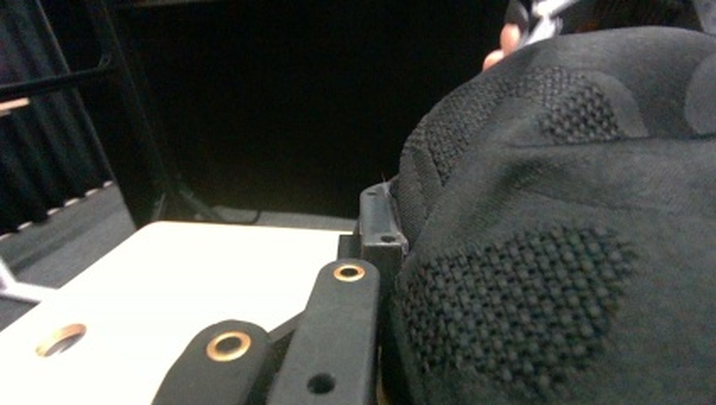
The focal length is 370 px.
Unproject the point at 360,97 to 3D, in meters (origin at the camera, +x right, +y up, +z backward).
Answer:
(0.006, 0.278, -0.961)

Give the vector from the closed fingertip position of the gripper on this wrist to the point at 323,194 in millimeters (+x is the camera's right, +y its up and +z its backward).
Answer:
(-119, 33, -1044)

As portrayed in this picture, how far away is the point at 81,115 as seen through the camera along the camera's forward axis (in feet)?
7.076

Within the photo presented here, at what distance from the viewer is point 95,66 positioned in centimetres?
119.8

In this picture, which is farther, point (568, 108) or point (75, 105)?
point (75, 105)

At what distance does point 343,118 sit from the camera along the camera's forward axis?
1.009 metres

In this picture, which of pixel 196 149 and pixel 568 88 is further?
pixel 196 149

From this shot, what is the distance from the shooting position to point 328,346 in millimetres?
60

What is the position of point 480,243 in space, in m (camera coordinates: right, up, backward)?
(0.023, -0.008, -0.068)

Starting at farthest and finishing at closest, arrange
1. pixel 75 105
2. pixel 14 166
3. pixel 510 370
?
pixel 75 105 → pixel 14 166 → pixel 510 370

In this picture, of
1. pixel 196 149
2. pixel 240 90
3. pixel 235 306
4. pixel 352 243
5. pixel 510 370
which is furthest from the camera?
pixel 196 149

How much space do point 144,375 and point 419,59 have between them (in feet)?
2.622

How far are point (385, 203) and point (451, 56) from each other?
0.822 metres

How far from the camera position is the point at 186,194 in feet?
4.637

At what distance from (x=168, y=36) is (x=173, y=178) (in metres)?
0.507

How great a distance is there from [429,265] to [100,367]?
43.8 centimetres

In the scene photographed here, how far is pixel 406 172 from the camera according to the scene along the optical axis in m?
0.104

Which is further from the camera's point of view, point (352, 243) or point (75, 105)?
point (75, 105)

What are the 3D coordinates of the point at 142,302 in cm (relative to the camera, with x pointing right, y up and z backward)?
(-26.9, -12.5, -45.4)

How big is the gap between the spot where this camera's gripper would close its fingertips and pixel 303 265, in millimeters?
403

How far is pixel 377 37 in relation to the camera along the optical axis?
0.874 metres

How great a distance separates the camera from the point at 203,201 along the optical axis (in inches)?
55.58

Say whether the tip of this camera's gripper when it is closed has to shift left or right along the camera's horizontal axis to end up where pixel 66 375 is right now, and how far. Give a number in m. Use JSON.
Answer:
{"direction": "left", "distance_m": 0.302}

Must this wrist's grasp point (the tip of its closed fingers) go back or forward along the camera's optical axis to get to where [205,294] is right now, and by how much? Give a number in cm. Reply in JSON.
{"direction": "forward", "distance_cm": 34.7}

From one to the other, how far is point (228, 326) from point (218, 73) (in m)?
1.173

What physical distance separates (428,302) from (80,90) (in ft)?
4.914

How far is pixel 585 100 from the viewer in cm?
7.2
